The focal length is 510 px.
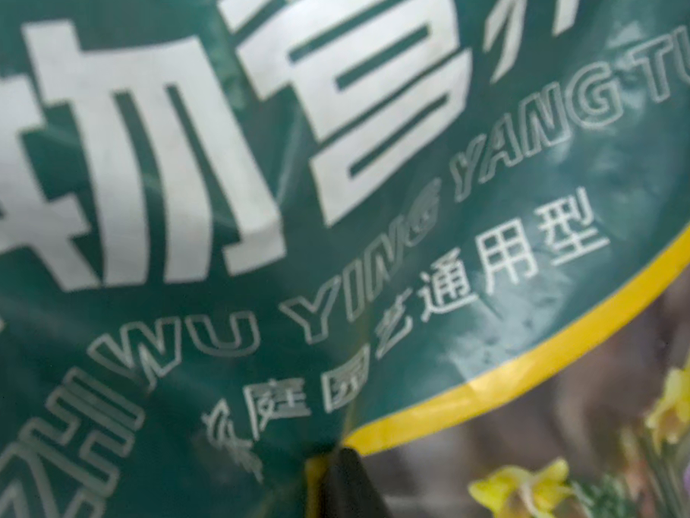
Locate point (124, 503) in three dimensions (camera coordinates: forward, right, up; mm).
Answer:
(63, -28, -28)

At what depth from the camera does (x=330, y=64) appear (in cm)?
6.5

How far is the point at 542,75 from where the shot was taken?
8.9cm

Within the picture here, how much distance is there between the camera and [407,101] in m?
0.074

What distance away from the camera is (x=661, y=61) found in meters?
0.098

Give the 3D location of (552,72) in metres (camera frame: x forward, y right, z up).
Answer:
(0.090, 0.034, 0.030)

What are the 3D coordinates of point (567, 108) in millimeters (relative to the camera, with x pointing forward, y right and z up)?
(94, 37, 25)

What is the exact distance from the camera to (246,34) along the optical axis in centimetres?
5.9

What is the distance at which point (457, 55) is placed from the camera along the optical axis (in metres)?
0.077

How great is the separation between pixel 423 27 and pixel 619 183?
0.050 metres

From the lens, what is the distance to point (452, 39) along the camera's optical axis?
0.247 feet

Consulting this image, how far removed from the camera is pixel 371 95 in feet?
0.231

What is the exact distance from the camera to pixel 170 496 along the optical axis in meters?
0.067
